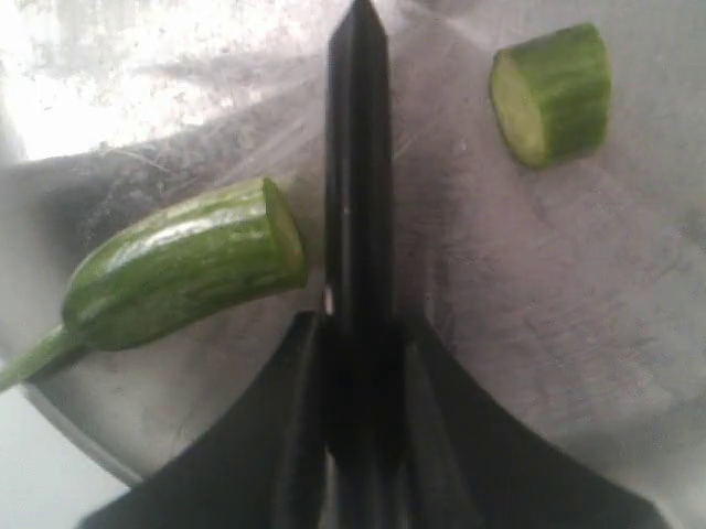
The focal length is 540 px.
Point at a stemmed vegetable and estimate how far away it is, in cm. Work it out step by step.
Pixel: (189, 266)
Opposite edges: (121, 231), (160, 338)
Apparent size = sqrt((160 - 121)**2 + (338 - 231)**2) = 114 px
Real size ~ 2.5 cm
Depth = focal length * real size / apparent size = 540 * 2.5 / 114 = 11.8 cm
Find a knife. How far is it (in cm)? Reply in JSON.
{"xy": [359, 165], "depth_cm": 11.6}
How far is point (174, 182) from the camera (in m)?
0.141
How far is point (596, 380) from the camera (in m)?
0.129
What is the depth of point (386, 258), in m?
0.116
